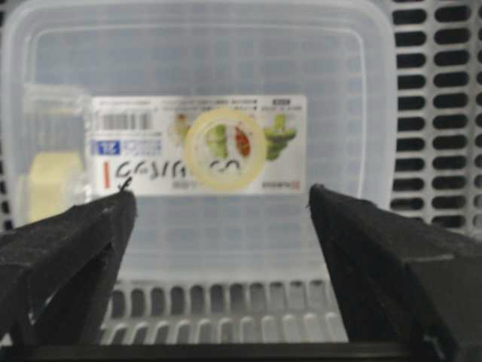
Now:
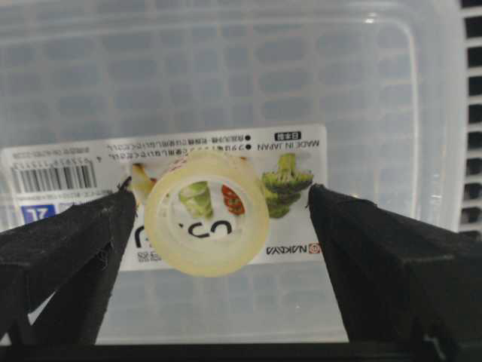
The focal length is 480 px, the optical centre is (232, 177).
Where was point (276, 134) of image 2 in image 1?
[274, 100]
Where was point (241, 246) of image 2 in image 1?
[245, 174]
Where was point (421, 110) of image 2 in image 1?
[368, 92]
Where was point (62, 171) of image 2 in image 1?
[129, 117]
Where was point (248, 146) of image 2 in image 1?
[255, 108]
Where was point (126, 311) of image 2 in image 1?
[158, 226]
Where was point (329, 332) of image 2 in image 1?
[303, 254]
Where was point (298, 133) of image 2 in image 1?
[288, 100]
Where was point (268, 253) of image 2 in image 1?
[263, 186]
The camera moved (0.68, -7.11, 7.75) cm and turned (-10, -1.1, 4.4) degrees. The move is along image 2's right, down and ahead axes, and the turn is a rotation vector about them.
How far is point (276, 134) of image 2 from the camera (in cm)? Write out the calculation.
Match in image 1: (274, 100)
Lens distortion: small
Without the rotation = (274, 100) rotated by (10, 1.1, -4.4) degrees = (276, 7)
Disparity in y = 7 - 134 = -127 px
Pixels from centre = 7 - 177 = -170 px
Depth = (focal length × move down - pixels from centre × move ahead) / disparity = (480 × (-7.11) - (-170) × 7.75) / (-127) = (-3412.8 - (-1317.5)) / (-127) = -2095.3 / (-127) = 16.5 cm
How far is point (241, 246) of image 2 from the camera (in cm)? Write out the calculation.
Match in image 1: (245, 174)
Lens distortion: small
Without the rotation = (245, 174) rotated by (10, 1.1, -4.4) degrees = (251, 88)
Disparity in y = 88 - 246 = -158 px
Pixels from centre = 88 - 177 = -89 px
Depth = (focal length × move down - pixels from centre × move ahead) / disparity = (480 × (-7.11) - (-89) × 7.75) / (-158) = (-3412.8 - (-689.75)) / (-158) = -2723.05 / (-158) = 17.2 cm
